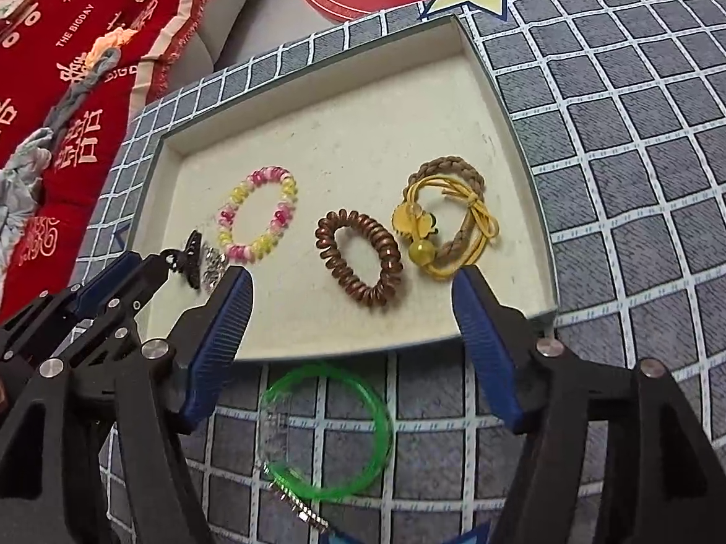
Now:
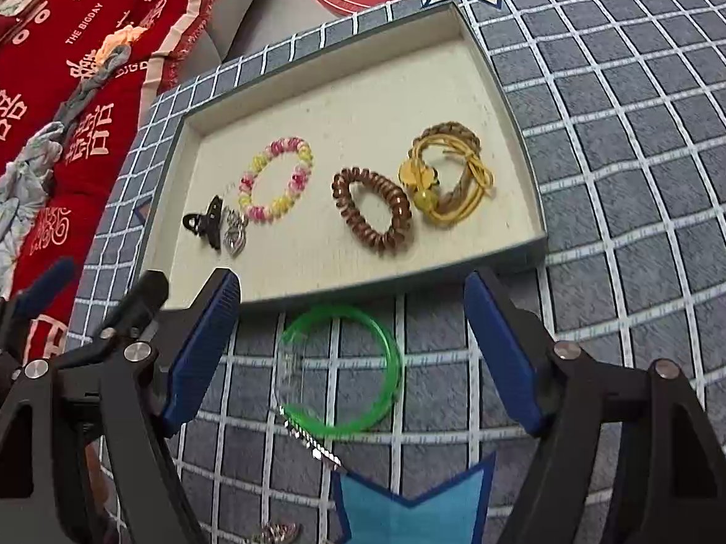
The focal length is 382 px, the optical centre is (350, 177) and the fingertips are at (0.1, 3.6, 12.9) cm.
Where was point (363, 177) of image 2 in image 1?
[351, 220]
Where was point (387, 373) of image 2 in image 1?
[376, 438]
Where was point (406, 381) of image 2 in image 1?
[397, 447]
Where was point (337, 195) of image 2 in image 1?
[320, 244]
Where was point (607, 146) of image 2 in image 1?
[626, 188]
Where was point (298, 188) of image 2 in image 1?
[281, 226]
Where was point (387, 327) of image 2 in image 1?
[376, 391]
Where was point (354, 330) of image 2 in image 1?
[342, 390]
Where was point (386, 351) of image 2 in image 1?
[376, 416]
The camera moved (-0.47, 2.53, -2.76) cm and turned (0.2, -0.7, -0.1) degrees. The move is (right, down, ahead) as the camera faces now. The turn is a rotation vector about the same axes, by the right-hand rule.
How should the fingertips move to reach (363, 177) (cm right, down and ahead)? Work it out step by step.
In image 1: (351, 220)
Lens distortion: small
Without the rotation = (351, 220) rotated by (-0.2, 0.7, 0.1) degrees = (356, 221)
Shift in y = 221 - 177 = 44 px
Pixels from centre = 221 - 177 = 44 px
Depth = (focal length * move down - pixels from centre * move ahead) / shift = (382 * 2.53 - 44 * (-2.76)) / 44 = (966.46 - (-121.44)) / 44 = 1087.9 / 44 = 24.7 cm
Right of the camera = (x - centre x) * depth / focal length = (363 - 350) * 24.7 / 382 = 0.8 cm
Down from the camera = (y - centre y) * depth / focal length = (177 - 177) * 24.7 / 382 = 0.0 cm
Offset = (right, down, depth) - fingertips = (0.8, 0.0, 24.7) - (0.1, 3.6, 12.9) = (0.7, -3.6, 11.8) cm
Is that point where the fingertips would close? no
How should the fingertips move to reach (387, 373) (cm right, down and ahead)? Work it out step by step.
In image 1: (376, 438)
Lens distortion: too large to triangulate
Depth ~ 17.3 cm
Right of the camera ~ 1.8 cm
Down from the camera ~ 9.8 cm
Offset = (right, down, depth) - fingertips = (1.8, 9.8, 17.3) - (0.1, 3.6, 12.9) = (1.7, 6.2, 4.4) cm
Is that point where the fingertips would close? no
